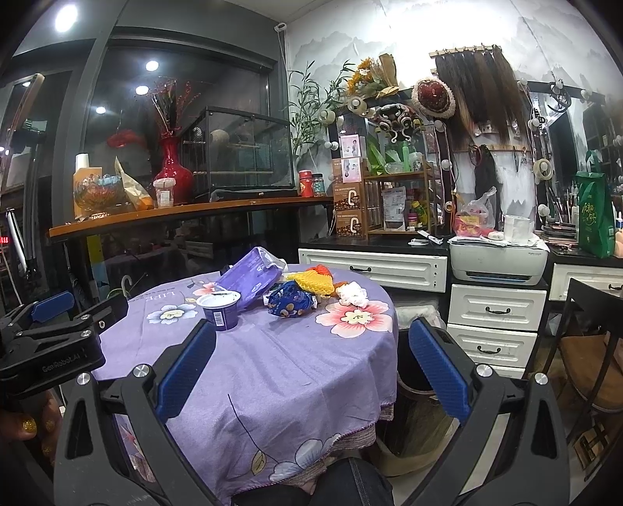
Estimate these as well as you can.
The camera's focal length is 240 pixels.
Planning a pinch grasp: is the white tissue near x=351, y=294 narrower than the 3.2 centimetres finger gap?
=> no
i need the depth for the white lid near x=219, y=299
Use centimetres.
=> about 44.0 centimetres
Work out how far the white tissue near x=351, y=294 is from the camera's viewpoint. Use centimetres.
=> about 50.1 centimetres
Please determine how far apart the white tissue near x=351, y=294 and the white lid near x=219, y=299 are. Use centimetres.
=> about 27.2 centimetres
